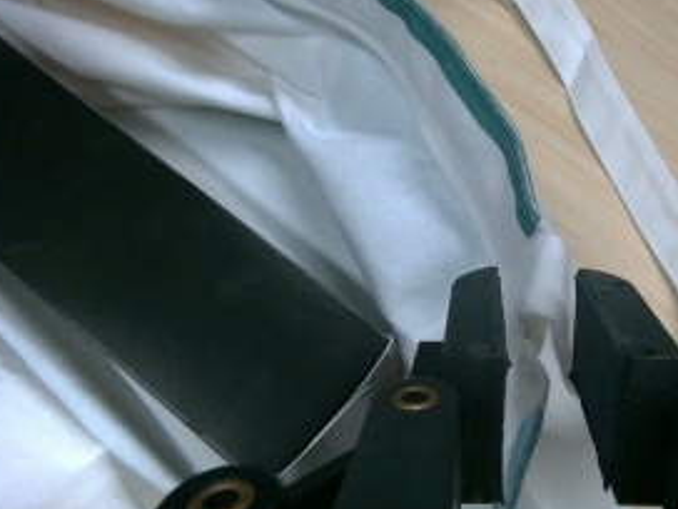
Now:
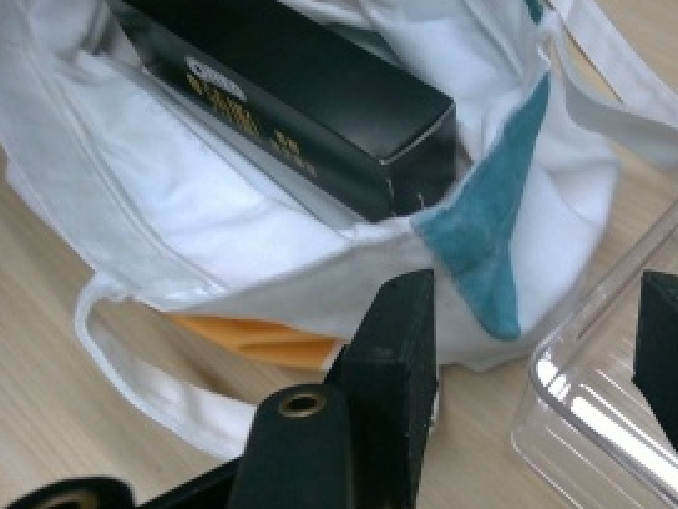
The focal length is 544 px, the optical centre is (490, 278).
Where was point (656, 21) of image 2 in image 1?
out of view
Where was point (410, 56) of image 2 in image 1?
[334, 197]
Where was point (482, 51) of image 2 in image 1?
[443, 207]
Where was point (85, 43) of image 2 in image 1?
out of view
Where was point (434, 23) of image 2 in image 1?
[374, 144]
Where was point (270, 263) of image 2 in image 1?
out of view
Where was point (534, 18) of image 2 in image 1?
[525, 223]
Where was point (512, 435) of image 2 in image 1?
out of view
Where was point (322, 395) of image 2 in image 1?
on the gripper
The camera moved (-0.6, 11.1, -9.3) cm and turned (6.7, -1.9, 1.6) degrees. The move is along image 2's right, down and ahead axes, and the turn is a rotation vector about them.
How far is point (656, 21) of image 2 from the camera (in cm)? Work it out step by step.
In image 1: out of view, so can't triangulate
Depth: about 37.9 cm
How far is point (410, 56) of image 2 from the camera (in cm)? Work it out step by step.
In image 1: (334, 197)
Lens distortion: small
With the camera's turn undone = (334, 197) rotated by (-6.7, 1.9, -1.6) degrees = (354, 266)
Disparity in y = 266 - 56 = 210 px
Pixels from centre = 266 - 278 = -12 px
Depth = (focal length * move down - pixels from centre * move ahead) / disparity = (544 * 11.1 - (-12) * (-9.3)) / 210 = (6038.4 - 111.6) / 210 = 5926.8 / 210 = 28.2 cm
